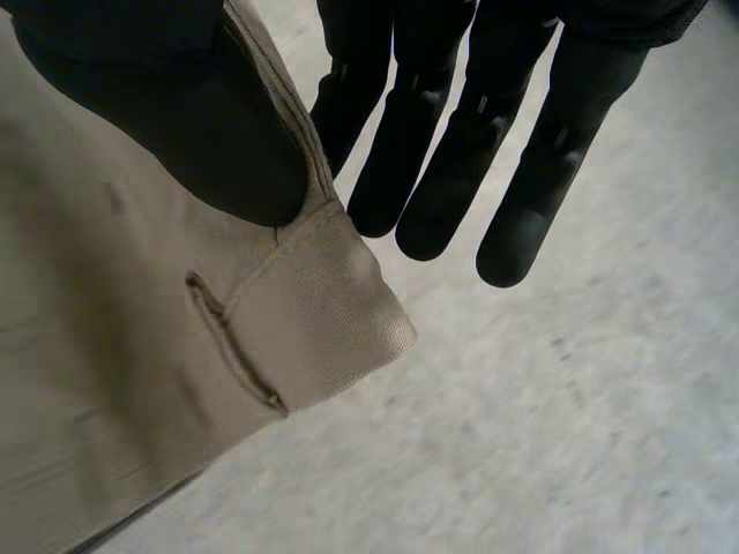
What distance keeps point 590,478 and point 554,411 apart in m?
0.10

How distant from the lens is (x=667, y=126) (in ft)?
2.83

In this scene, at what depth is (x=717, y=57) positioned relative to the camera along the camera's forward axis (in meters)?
0.97

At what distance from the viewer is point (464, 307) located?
632 millimetres

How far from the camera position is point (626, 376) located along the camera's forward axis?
0.67 m

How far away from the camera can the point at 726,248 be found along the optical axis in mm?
804

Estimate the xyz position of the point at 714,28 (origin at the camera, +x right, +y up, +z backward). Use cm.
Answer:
(76.9, 54.0, -99.5)

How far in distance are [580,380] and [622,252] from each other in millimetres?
239

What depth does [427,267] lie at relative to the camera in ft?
2.09

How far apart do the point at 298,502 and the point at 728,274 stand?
31.59 inches

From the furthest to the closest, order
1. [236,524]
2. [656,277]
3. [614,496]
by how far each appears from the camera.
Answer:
[656,277] > [614,496] > [236,524]

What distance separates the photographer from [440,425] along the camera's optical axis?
1.878 ft

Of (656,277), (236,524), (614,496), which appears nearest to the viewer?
(236,524)

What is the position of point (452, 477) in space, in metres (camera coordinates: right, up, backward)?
(0.106, -0.251, -0.556)

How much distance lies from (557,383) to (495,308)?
0.438 feet

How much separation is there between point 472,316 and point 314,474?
0.29 metres

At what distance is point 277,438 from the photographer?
1.706ft

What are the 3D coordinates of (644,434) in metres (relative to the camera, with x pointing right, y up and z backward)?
(0.399, -0.230, -0.643)

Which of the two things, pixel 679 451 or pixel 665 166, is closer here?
pixel 679 451

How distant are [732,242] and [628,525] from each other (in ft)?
1.79

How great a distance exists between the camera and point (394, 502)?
530 mm

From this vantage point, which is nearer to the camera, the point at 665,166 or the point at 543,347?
the point at 543,347

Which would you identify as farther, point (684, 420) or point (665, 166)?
point (665, 166)
